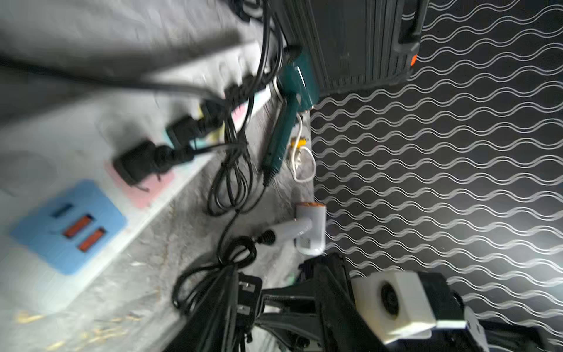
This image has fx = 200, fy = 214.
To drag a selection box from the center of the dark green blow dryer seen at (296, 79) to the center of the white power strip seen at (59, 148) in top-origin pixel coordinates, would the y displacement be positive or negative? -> positive
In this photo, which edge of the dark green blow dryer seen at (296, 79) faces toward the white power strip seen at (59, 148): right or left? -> left
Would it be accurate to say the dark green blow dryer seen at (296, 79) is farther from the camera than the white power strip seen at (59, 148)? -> yes
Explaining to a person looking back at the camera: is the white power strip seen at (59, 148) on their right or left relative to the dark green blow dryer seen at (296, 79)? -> right
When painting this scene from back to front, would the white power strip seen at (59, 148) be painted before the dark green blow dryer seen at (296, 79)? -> no
